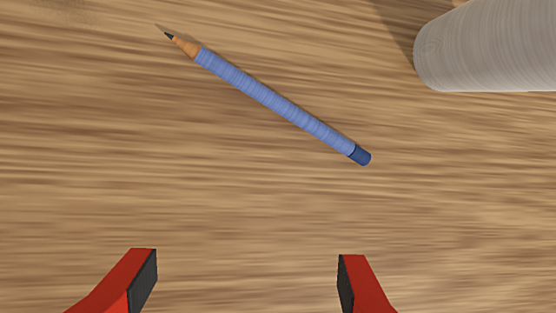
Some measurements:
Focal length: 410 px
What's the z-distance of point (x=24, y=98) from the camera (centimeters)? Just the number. 19.8
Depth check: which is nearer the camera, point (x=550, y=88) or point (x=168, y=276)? point (x=550, y=88)
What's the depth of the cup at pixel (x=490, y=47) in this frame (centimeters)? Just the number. 20.2
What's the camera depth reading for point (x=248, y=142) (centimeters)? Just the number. 23.5
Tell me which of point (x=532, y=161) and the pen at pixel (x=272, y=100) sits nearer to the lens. pen at pixel (x=272, y=100)
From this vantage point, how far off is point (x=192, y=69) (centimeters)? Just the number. 22.2
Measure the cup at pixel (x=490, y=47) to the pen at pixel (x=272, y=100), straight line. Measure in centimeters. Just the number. 11.2
